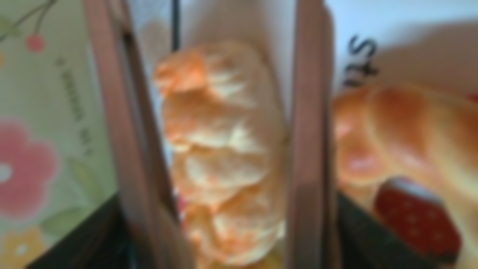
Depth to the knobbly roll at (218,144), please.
Maybe 16.0 centimeters.
